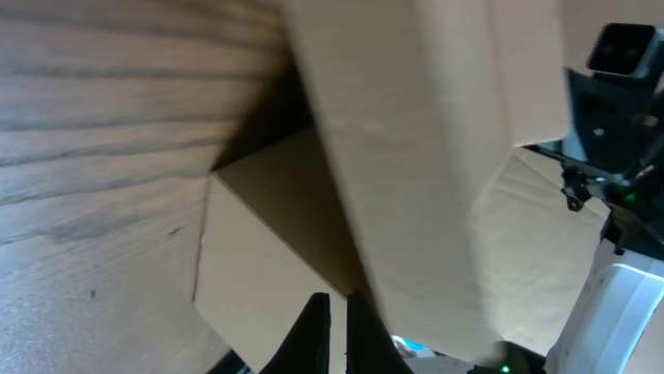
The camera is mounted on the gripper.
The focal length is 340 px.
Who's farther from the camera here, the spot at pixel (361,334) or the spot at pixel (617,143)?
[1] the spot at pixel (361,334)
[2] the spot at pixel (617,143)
2

